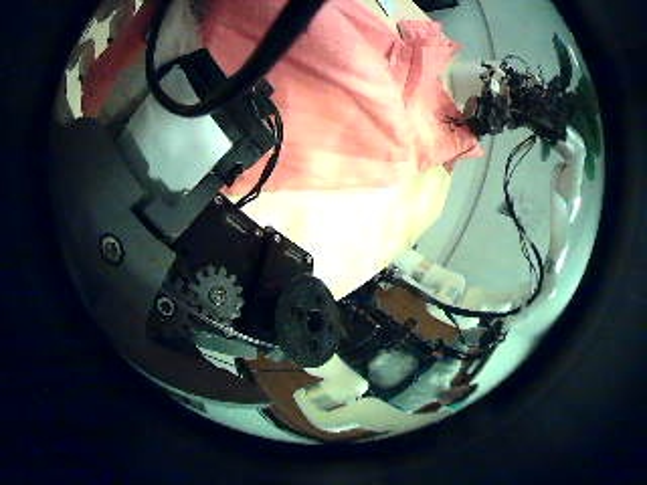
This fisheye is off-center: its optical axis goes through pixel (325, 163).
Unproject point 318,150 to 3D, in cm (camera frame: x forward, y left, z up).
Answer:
(18.8, 0.9, 1.6)

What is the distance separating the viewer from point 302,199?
192 millimetres

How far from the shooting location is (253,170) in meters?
0.146

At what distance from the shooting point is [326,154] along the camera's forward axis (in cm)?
19.6

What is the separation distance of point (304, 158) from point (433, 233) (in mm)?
1540

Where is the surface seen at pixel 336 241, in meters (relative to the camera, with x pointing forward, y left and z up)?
(0.254, -0.019, -0.139)

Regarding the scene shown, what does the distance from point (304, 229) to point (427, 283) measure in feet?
1.751

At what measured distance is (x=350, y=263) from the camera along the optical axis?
0.306 meters

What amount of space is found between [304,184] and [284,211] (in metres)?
0.042

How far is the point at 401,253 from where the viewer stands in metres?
0.481

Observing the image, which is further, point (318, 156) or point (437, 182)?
point (437, 182)

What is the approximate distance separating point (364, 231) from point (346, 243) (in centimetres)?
4.8

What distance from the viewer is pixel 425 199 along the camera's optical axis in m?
0.443

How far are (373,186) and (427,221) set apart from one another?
0.486 meters

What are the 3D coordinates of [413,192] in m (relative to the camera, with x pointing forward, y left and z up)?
(0.372, -0.234, -0.079)

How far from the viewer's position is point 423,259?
1.455 feet

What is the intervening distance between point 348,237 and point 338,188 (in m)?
0.116

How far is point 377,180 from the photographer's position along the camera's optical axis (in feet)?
0.870

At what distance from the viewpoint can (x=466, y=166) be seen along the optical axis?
0.849 metres

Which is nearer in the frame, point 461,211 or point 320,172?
point 320,172

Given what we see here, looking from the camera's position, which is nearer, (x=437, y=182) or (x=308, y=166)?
(x=308, y=166)

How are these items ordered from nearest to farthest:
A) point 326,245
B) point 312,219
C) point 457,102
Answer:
point 312,219 → point 326,245 → point 457,102

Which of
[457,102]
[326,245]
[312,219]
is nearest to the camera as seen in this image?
[312,219]
